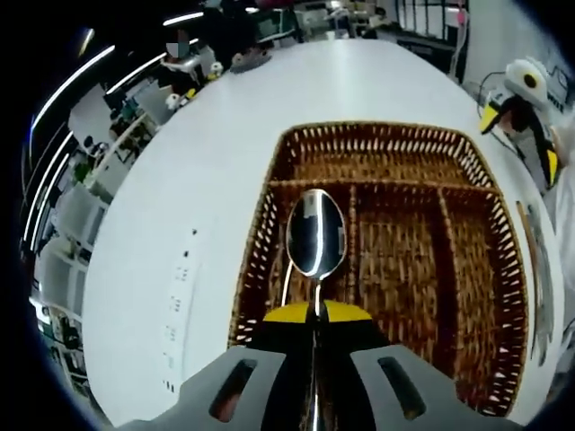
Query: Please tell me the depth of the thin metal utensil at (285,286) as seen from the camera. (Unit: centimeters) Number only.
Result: 16.7
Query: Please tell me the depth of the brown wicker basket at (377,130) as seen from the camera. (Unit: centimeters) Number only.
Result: 20.5
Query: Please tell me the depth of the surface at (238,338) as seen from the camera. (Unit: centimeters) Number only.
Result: 11.4
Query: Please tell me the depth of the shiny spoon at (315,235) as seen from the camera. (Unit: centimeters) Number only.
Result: 13.1
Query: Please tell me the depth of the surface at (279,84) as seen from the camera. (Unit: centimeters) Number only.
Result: 44.1
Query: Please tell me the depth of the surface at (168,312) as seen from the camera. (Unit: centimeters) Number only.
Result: 17.6
